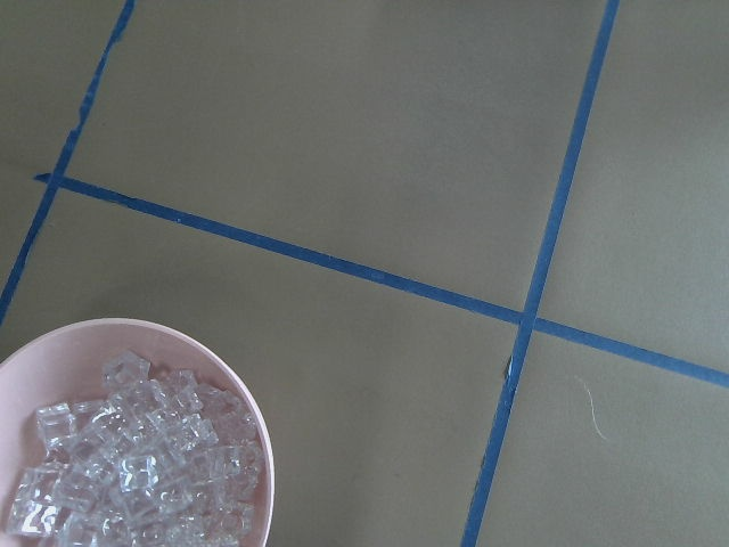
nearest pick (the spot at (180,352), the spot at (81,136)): spot at (180,352)
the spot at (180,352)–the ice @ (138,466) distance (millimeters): 85
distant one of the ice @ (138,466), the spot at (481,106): spot at (481,106)
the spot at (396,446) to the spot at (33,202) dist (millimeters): 357
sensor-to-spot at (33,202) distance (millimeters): 438
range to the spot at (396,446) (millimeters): 395
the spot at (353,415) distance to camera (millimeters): 400
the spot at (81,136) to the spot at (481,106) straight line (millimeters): 337
